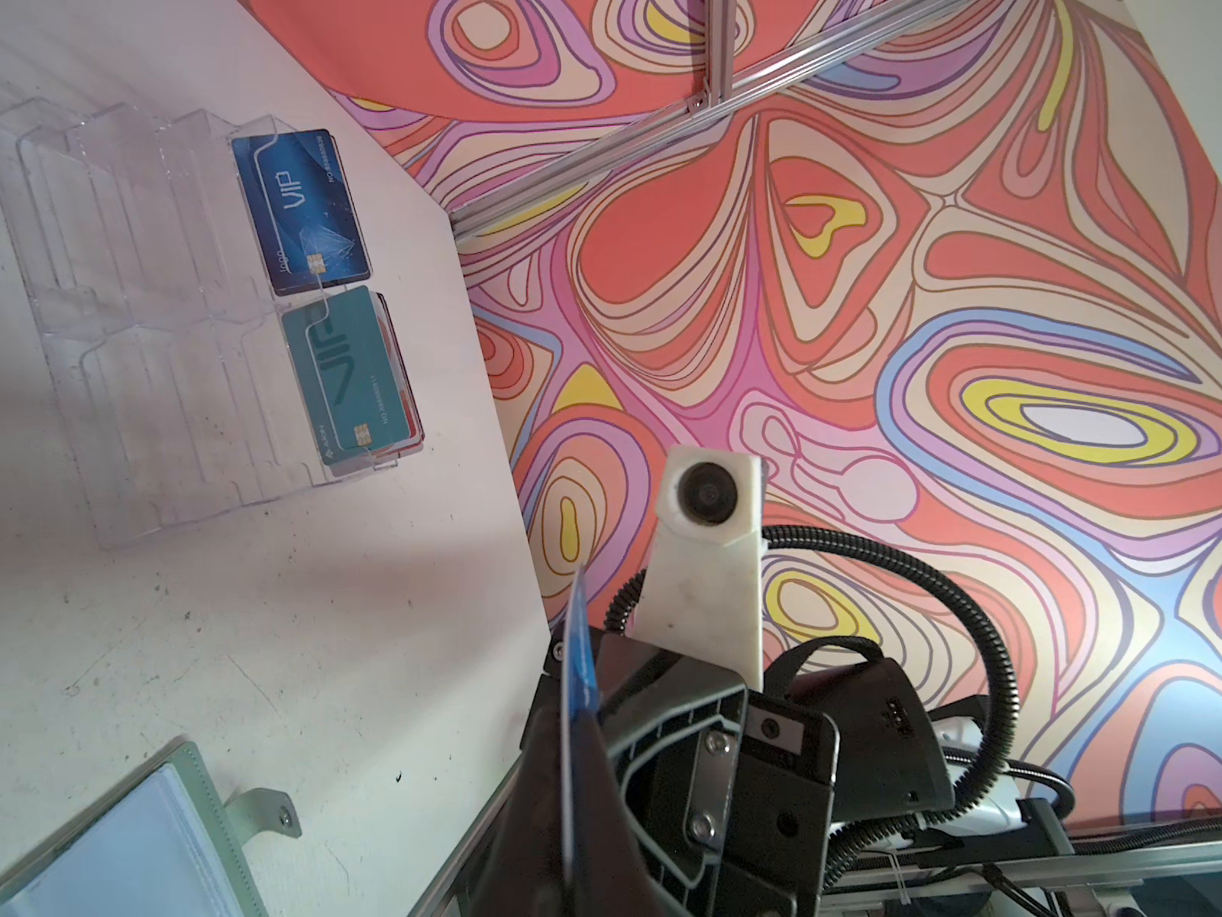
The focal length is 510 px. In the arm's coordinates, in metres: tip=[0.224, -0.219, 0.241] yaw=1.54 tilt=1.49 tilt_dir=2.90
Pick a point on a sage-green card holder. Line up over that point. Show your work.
Sage-green card holder: at (124, 849)
Going straight down, the gripper lands: left of the image
Gap right in the image ≈ 0.080 m
Gap up in the image ≈ 0.029 m
Image right, in the arm's axes = (cos(yaw), sin(yaw)) = (cos(1.54), sin(1.54)) = (0.031, 1.000)
Image up, in the arm's axes = (-sin(yaw), cos(yaw)) = (-1.000, 0.031)
Move = gap right · image right + gap up · image up = 0.080 · (0.031, 1.000) + 0.029 · (-1.000, 0.031) = (-0.027, 0.081) m
Goal = tip + move = (0.224, -0.219) + (-0.027, 0.081) = (0.197, -0.138) m
Length of the move = √((-0.027)² + 0.081²) = 0.085 m
Lined up to begin with (within 0.02 m)? 0.085 ≥ 0.02, so no
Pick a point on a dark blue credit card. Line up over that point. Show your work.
Dark blue credit card: at (304, 211)
Going straight down, the gripper lands: left of the image
Gap right in the image ≈ -0.064 m (measured in the arm's xy plane; from this camera angle, the point appears right of the landing spot)
Gap up in the image ≈ 0.283 m
Image right, in the arm's axes = (cos(yaw), sin(yaw)) = (cos(1.54), sin(1.54)) = (0.031, 1.000)
Image up, in the arm's axes = (-sin(yaw), cos(yaw)) = (-1.000, 0.031)
Move = gap right · image right + gap up · image up = -0.064 · (0.031, 1.000) + 0.283 · (-1.000, 0.031) = (-0.285, -0.055) m
Goal = tip + move = (0.224, -0.219) + (-0.285, -0.055) = (-0.061, -0.274) m
Length of the move = √((-0.285)² + (-0.055)²) = 0.290 m
Lined up to begin with (within 0.02 m)? 0.290 ≥ 0.02, so no
